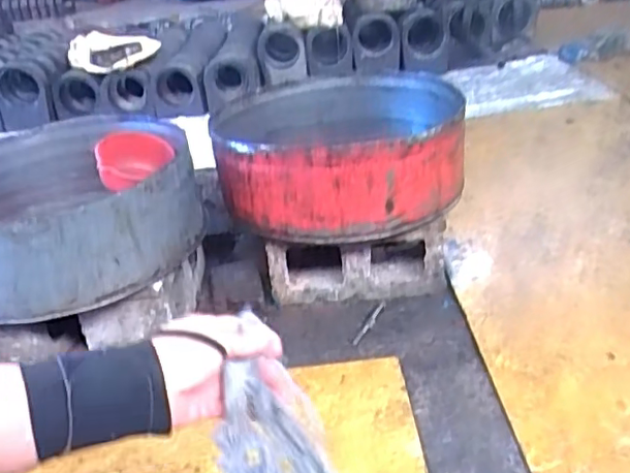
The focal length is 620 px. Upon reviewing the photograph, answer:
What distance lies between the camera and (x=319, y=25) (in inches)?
109.64

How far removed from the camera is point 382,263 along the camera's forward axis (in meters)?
1.402

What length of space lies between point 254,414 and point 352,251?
0.871m

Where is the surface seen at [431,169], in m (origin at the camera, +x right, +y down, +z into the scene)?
(0.223, -0.128, 1.200)

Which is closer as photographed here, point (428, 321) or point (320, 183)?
point (320, 183)

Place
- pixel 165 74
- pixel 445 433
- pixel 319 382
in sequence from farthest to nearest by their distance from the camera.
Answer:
1. pixel 165 74
2. pixel 319 382
3. pixel 445 433

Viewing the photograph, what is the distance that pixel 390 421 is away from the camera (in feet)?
3.438

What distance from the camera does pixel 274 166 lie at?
1182 mm

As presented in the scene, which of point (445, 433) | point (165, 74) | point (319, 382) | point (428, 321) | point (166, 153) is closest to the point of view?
point (445, 433)

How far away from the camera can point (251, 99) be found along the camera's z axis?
5.197 feet

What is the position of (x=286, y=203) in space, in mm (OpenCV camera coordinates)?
(-55, -63, 1216)

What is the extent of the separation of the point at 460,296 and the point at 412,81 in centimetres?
54.4

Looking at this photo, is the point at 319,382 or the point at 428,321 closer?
the point at 319,382

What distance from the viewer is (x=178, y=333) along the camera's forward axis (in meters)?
0.433

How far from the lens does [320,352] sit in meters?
1.238

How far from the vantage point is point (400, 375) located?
113.1 centimetres

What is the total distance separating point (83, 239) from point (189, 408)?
76.2 centimetres

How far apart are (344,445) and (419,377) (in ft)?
0.680

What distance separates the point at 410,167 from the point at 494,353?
1.242 feet

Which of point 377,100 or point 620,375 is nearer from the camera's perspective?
point 620,375

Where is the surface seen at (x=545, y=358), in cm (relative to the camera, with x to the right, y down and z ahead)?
(41.7, 22.1, 112.8)

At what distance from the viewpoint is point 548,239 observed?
57.60 inches

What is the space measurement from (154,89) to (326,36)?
0.803 meters
